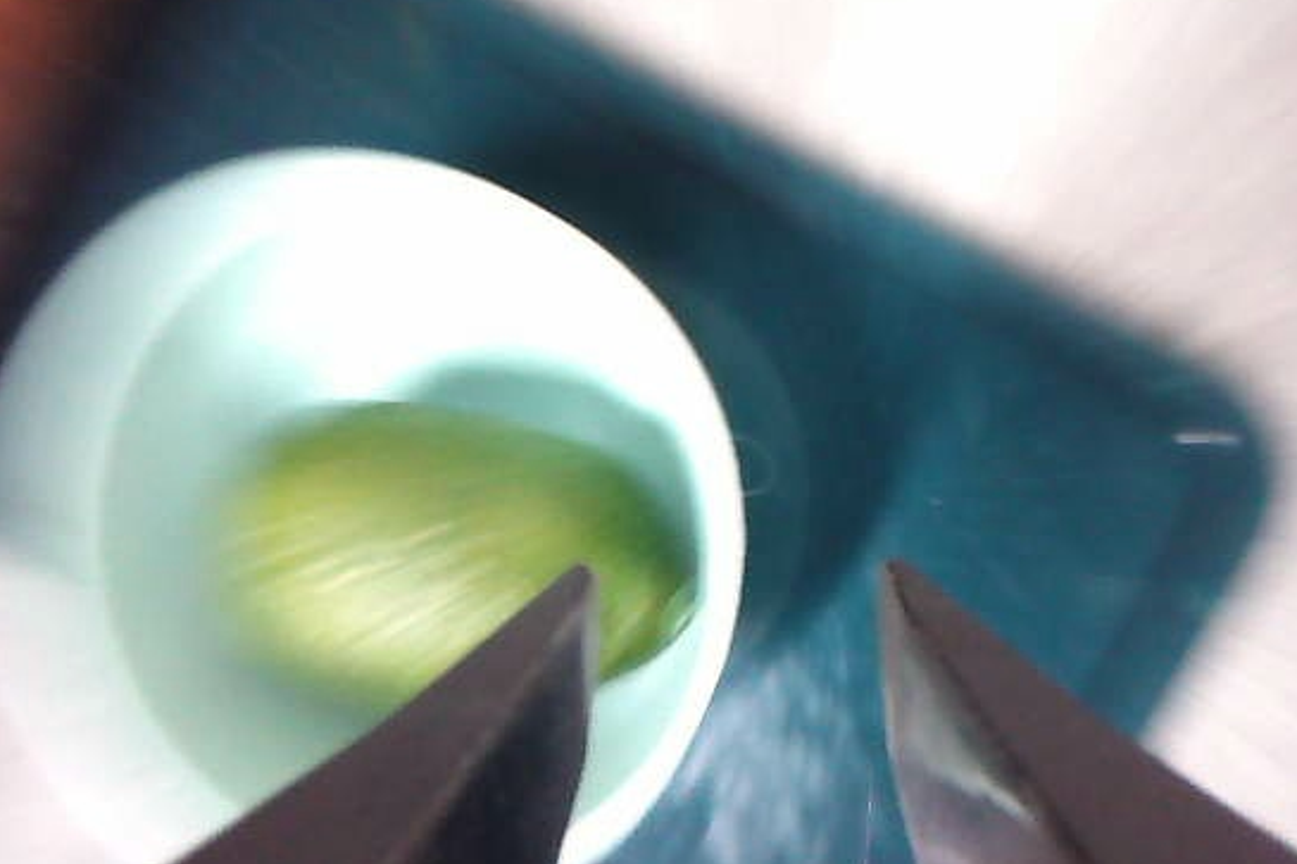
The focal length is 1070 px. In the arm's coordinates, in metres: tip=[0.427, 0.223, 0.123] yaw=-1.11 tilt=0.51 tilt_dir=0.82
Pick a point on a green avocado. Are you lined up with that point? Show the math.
Green avocado: at (427, 536)
Spot straight below the gripper: (822, 537)
Error right in the image ≈ -0.058 m
Error up in the image ≈ 0.002 m
Image right, in the arm's axes = (cos(yaw), sin(yaw)) = (cos(-1.11), sin(-1.11)) = (0.445, -0.896)
Image up, in the arm's axes = (-sin(yaw), cos(yaw)) = (0.896, 0.445)
Move = error right * image right + error up * image up = -0.058 * (0.445, -0.896) + 0.002 * (0.896, 0.445) = (-0.024, 0.053) m
Target = tip + move = (0.427, 0.223) + (-0.024, 0.053) = (0.403, 0.276) m
Distance to move = sqrt((-0.024)^2 + 0.053^2) = 0.058 m
Lined up (within 0.02 m)? 0.058 >= 0.02, so no
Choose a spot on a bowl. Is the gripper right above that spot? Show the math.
Bowl: at (96, 491)
Spot straight below the gripper: (822, 537)
Error right in the image ≈ -0.120 m
Error up in the image ≈ 0.008 m
Image right, in the arm's axes = (cos(yaw), sin(yaw)) = (cos(-1.11), sin(-1.11)) = (0.445, -0.896)
Image up, in the arm's axes = (-sin(yaw), cos(yaw)) = (0.896, 0.445)
Move = error right * image right + error up * image up = -0.120 * (0.445, -0.896) + 0.008 * (0.896, 0.445) = (-0.046, 0.111) m
Target = tip + move = (0.427, 0.223) + (-0.046, 0.111) = (0.381, 0.334) m
Distance to move = sqrt((-0.046)^2 + 0.111^2) = 0.120 m
Lined up (within 0.02 m)? 0.120 >= 0.02, so no
